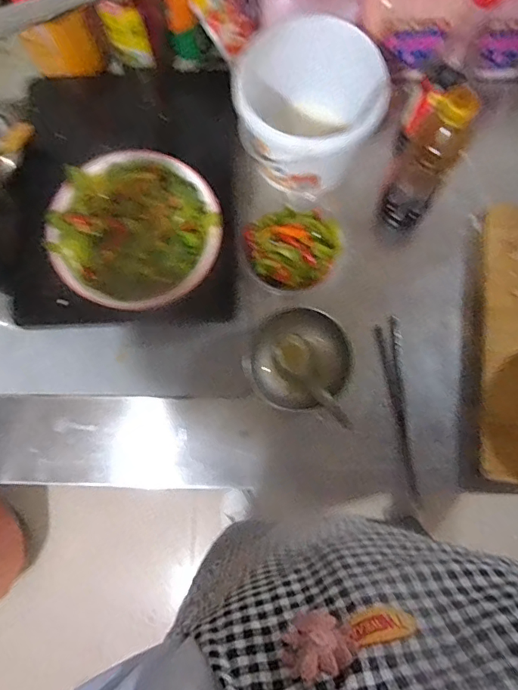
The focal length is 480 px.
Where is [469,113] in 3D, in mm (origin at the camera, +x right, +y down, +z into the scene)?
(204, -224, 460)

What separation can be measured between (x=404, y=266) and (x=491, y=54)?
31.3 centimetres

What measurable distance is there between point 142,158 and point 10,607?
124.8 cm

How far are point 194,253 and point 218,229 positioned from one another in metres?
0.041

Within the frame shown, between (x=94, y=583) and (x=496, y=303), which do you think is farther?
(x=94, y=583)

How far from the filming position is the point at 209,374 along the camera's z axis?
61.9 cm

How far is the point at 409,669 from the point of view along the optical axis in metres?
0.222

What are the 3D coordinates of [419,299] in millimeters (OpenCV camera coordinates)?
(215, -61, 640)

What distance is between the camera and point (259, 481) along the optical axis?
0.615 meters

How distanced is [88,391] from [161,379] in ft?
0.320

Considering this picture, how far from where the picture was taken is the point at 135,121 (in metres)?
0.777

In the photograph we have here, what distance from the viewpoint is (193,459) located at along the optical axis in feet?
2.045

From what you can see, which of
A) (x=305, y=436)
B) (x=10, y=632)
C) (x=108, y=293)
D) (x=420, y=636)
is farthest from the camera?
(x=10, y=632)

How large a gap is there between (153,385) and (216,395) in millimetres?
83

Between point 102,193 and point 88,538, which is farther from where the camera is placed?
point 88,538

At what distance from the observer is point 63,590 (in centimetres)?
127.9

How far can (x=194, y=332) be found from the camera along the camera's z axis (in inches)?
24.29

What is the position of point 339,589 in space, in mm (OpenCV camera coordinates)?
(46, 139, 271)

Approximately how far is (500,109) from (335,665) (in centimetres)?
85.3

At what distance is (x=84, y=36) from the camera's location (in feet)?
2.055

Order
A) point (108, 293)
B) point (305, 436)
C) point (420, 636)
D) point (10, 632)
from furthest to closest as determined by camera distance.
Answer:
point (10, 632)
point (305, 436)
point (108, 293)
point (420, 636)

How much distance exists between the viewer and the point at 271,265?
2.029ft

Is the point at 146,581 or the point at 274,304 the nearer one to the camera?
the point at 274,304
